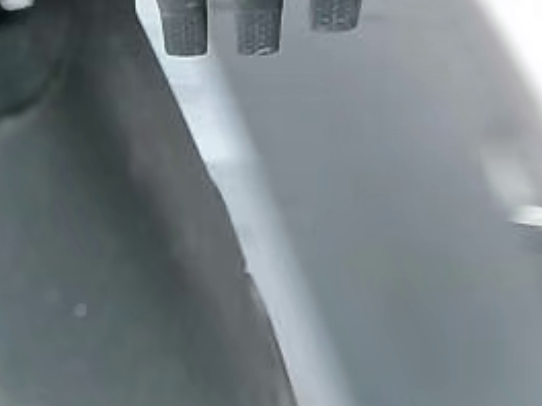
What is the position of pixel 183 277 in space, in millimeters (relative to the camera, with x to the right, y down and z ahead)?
(-12, 10, 85)

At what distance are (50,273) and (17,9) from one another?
0.034 meters

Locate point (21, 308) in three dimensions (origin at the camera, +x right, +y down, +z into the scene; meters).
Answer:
(-0.031, 0.013, 0.075)

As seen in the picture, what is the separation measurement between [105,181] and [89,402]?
39mm

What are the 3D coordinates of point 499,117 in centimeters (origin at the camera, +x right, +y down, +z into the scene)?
(23.5, -9.3, 68.0)

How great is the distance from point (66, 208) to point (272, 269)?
35.0 cm

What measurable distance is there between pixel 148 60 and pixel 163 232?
0.072ft

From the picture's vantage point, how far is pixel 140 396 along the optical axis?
94 millimetres

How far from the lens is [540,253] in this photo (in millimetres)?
660

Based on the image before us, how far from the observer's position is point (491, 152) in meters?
0.678

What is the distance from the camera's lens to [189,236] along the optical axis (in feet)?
0.276

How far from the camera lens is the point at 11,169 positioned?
0.204 feet

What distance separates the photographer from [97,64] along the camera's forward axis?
0.063 m

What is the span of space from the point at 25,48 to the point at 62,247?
26 mm

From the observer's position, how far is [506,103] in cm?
67.5

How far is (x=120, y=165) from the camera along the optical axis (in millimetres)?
70

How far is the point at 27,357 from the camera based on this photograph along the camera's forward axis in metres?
0.082
